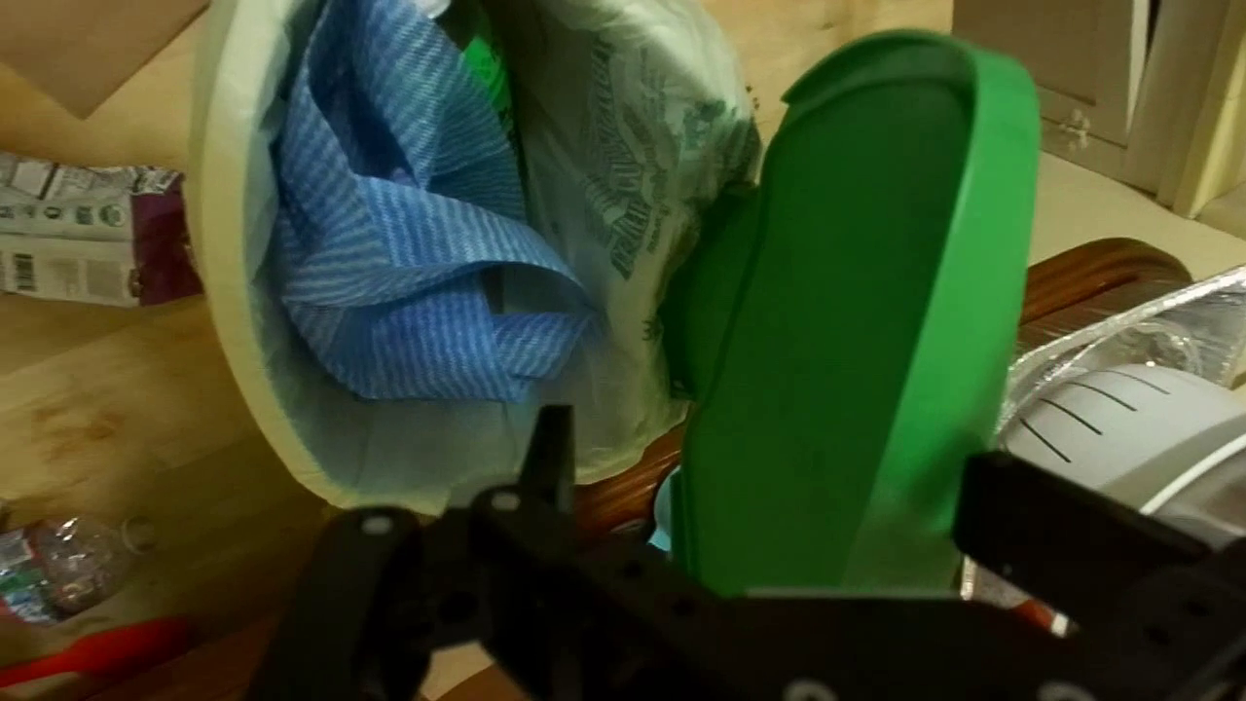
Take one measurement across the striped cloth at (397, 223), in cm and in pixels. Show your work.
Real span ≈ 17.8 cm
Opposite edges: (309, 43), (482, 398)
Span in the image = √((482 - 309)² + (398 - 43)²) = 395 px
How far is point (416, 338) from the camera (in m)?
0.355
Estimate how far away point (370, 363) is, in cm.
35.0
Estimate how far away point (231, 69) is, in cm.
24.0
